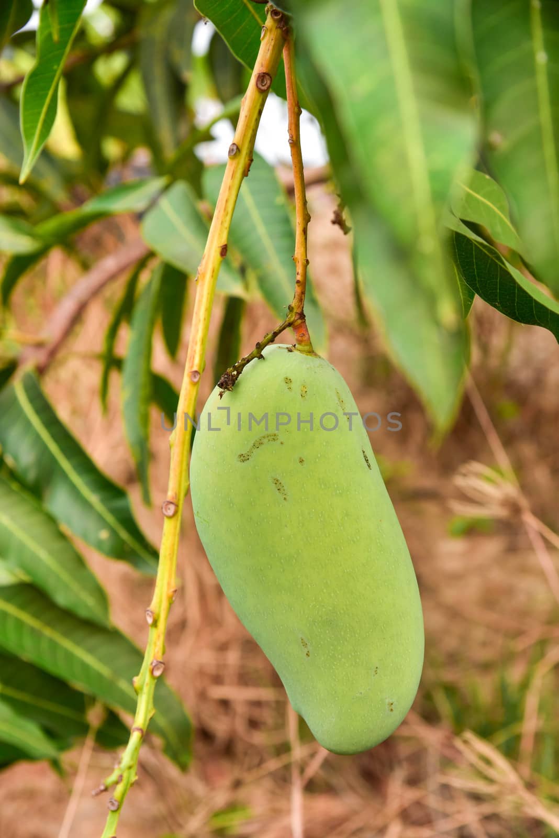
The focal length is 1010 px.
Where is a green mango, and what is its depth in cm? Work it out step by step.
Pixel: (310, 547)
Endpoints: (254, 362), (374, 744)
Apparent size = √((374 - 254)² + (744 - 362)²) = 400 px
Physical size ≈ 13.3 cm
Distance from the camera = focal length · physical size / apparent size = 1010 · 13.3 / 400 = 33.6 cm
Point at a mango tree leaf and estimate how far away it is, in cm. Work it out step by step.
Pixel: (377, 214)
Endpoints: (357, 3), (441, 429)
Apparent size = √((441 - 357)² + (429 - 3)²) = 434 px
Physical size ≈ 9.8 cm
Distance from the camera = focal length · physical size / apparent size = 1010 · 9.8 / 434 = 22.8 cm
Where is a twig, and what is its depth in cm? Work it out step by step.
Pixel: (300, 235)
Endpoints: (230, 389), (290, 34)
Apparent size = √((290 - 230)² + (389 - 34)²) = 360 px
Physical size ≈ 11.9 cm
Distance from the camera = focal length · physical size / apparent size = 1010 · 11.9 / 360 = 33.4 cm
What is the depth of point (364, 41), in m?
0.24
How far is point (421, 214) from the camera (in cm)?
22.3
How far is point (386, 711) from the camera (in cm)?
34.5
